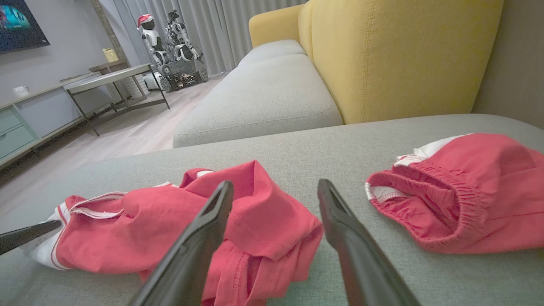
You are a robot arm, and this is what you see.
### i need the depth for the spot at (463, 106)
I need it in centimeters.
51.1 centimetres.

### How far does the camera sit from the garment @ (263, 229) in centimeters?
16.6 centimetres.

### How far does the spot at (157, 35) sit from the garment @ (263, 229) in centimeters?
398.1 centimetres.

